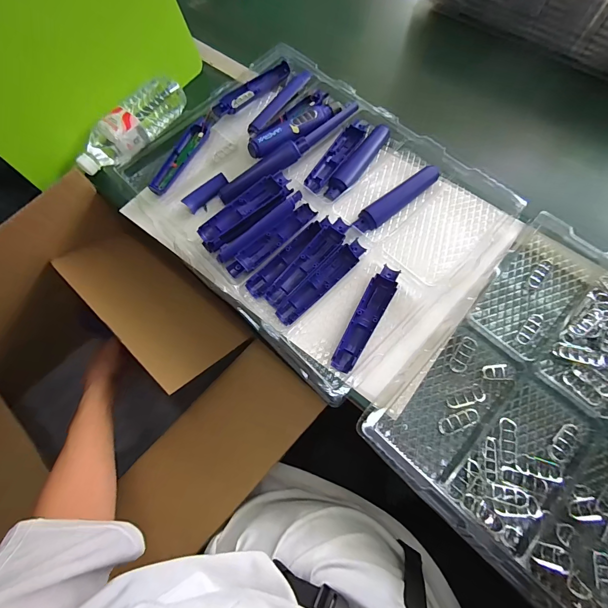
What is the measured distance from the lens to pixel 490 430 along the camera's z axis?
42.9 centimetres

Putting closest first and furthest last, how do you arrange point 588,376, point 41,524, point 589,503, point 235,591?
point 235,591 < point 41,524 < point 589,503 < point 588,376

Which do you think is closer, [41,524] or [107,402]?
[41,524]

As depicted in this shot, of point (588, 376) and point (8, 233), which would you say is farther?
point (8, 233)

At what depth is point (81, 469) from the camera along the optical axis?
48.0 centimetres

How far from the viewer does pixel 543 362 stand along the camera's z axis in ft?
1.515

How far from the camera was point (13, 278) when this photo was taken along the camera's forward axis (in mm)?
577

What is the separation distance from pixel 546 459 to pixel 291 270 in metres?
0.411

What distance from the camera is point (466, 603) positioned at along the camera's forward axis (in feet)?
1.585

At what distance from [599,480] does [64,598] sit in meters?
0.572

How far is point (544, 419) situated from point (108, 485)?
24.03 inches

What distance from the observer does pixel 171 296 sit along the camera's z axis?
2.225ft

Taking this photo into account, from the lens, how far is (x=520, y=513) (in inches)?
15.65

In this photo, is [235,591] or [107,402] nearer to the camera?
[235,591]

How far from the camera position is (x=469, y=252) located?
507mm

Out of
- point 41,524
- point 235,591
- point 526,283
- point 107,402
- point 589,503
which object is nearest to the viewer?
point 235,591

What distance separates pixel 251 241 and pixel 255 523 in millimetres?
402

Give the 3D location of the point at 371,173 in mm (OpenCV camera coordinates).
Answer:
(115, -221, 578)

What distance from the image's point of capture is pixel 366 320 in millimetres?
483

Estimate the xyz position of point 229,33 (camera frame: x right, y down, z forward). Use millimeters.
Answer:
(-174, -633, 795)

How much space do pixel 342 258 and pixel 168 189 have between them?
32.6cm

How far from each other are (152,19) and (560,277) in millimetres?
812

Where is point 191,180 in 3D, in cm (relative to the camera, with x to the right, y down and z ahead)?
(-19.7, -21.6, 59.4)
